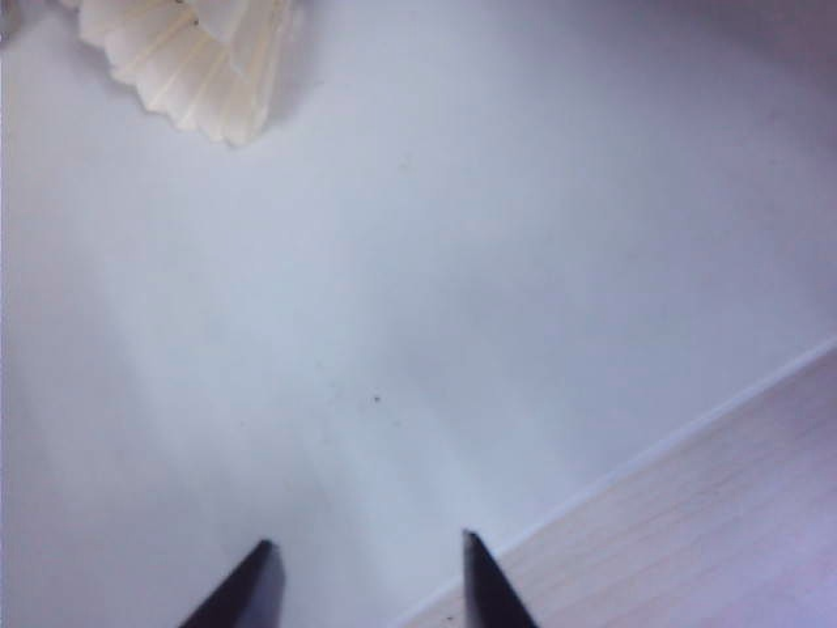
Which way is the shuttlecock @ x=199, y=59, left or right of the gripper jaws?
A. left
B. right
A. left

In the robot's wrist image, does the tool tip move up or down to aim at the shuttlecock @ x=199, y=59?
A. down
B. up
B. up

How far forward of the tool tip is the shuttlecock @ x=199, y=59, along the tool axis?
A. 28 cm
B. 16 cm
B. 16 cm

